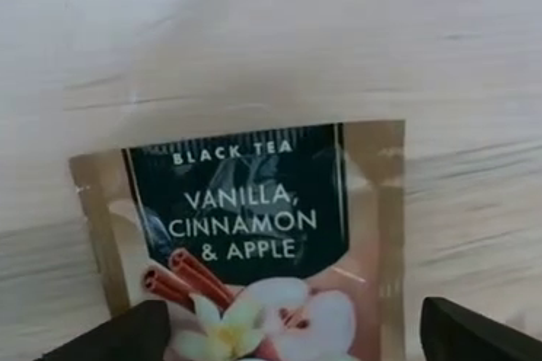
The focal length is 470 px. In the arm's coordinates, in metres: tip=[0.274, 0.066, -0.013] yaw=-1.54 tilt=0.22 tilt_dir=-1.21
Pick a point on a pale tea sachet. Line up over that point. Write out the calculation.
Pale tea sachet: at (249, 302)
Going straight down, the gripper lands at: (295, 321)
Error right in the picture ~ -0.013 m
Error up in the picture ~ 0.009 m
Picture right, in the arm's axes = (cos(yaw), sin(yaw)) = (cos(-1.54), sin(-1.54)) = (0.031, -1.000)
Picture up, in the arm's axes = (-sin(yaw), cos(yaw)) = (1.000, 0.031)
Move = error right * picture right + error up * picture up = -0.013 * (0.031, -1.000) + 0.009 * (1.000, 0.031) = (0.009, 0.013) m
Goal = tip + move = (0.274, 0.066) + (0.009, 0.013) = (0.283, 0.079) m
Distance to move = sqrt(0.009**2 + 0.013**2) = 0.016 m
Lined up to begin with (within 0.02 m)? 0.016 < 0.02, so yes
